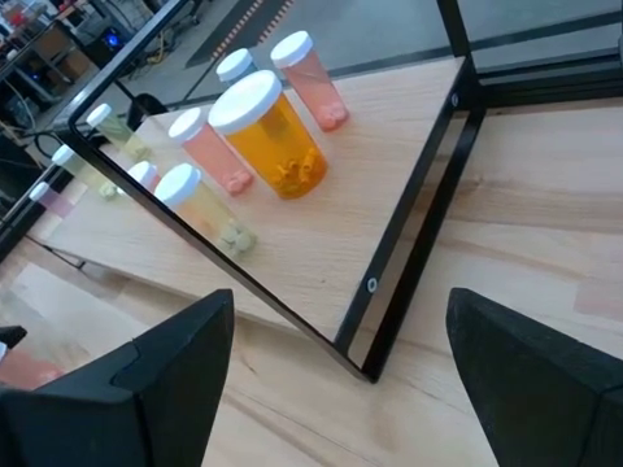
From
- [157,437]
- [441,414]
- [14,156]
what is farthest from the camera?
[14,156]

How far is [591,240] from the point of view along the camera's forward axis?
20.5 cm

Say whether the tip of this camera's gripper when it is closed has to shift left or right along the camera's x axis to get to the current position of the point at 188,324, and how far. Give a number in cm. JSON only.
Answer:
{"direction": "left", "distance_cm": 3.1}

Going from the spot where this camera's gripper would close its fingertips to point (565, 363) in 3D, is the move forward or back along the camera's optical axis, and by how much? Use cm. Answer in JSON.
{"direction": "back", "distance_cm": 4.1}

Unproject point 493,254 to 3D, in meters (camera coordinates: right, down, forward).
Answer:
(0.095, 0.011, 0.225)

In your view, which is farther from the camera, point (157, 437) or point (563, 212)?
point (563, 212)

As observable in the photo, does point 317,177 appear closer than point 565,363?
No

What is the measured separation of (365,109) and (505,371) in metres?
0.201

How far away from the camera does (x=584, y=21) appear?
0.292 meters

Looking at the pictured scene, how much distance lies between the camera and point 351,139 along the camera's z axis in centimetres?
24.5

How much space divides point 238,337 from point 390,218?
14.8 centimetres

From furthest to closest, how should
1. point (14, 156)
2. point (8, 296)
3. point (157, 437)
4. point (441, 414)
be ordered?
point (14, 156) → point (8, 296) → point (441, 414) → point (157, 437)

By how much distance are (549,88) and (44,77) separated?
227.0 cm

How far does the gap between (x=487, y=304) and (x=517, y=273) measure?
132mm

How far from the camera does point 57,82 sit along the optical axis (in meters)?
1.977

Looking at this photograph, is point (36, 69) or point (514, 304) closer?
point (514, 304)

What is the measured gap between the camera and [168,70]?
1.927 m

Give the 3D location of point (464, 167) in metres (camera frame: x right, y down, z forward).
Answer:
(0.095, -0.041, 0.270)

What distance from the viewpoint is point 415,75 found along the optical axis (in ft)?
0.821

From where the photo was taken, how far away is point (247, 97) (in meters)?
0.205

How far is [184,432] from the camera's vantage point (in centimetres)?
7.6

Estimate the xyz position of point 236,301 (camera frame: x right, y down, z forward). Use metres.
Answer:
(-0.040, 0.037, 0.230)

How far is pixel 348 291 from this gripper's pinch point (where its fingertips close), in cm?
6.5

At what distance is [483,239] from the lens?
0.234 metres

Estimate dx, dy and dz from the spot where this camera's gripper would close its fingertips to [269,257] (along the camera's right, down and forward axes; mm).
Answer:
(-28, -7, 103)

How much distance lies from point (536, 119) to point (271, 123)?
0.546 feet
